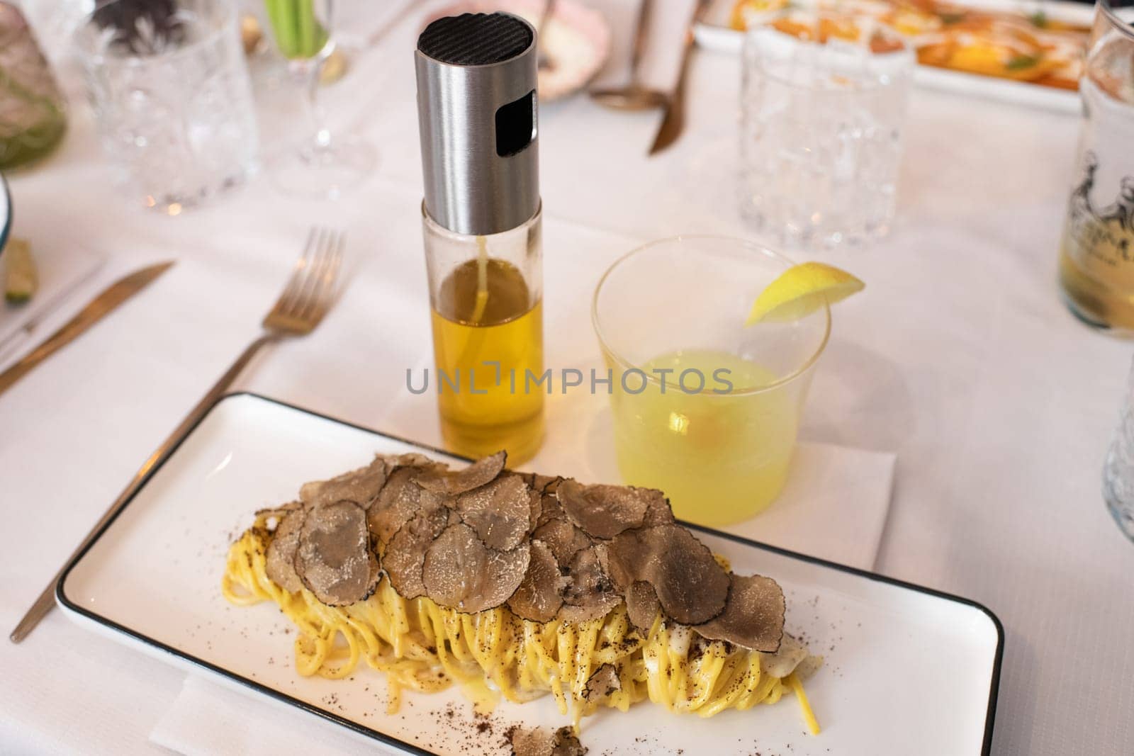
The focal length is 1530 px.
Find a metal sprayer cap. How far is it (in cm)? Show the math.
Pixel: (479, 122)
Endpoints: (474, 13), (483, 234)
Apparent span = sqrt((483 - 474)^2 + (234 - 13)^2) = 221 px
Real span ≈ 6.5 cm
Distance from the camera = focal length * real span / apparent span = 1530 * 6.5 / 221 = 45.0 cm
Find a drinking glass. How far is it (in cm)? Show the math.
Pixel: (703, 374)
Endpoints: (680, 238), (728, 521)
Apparent span = sqrt((728 - 680)^2 + (521 - 238)^2) = 287 px
Real span ≈ 9.8 cm
Distance from the camera = focal length * real span / apparent span = 1530 * 9.8 / 287 = 52.2 cm
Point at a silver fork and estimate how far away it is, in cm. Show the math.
Pixel: (277, 326)
Endpoints: (11, 640), (345, 238)
Apparent span = sqrt((345 - 11)^2 + (640 - 238)^2) = 523 px
Real span ≈ 21.0 cm
Distance from the camera = focal length * real span / apparent span = 1530 * 21.0 / 523 = 61.4 cm
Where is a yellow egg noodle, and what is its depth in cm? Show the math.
Pixel: (508, 650)
Endpoints: (222, 591), (808, 704)
Apparent span = sqrt((808 - 222)^2 + (704 - 591)^2) = 597 px
Real span ≈ 18.1 cm
Distance from the camera = focal length * real span / apparent span = 1530 * 18.1 / 597 = 46.4 cm
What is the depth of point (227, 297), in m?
0.62
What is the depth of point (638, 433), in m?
0.51
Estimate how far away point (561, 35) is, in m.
0.74
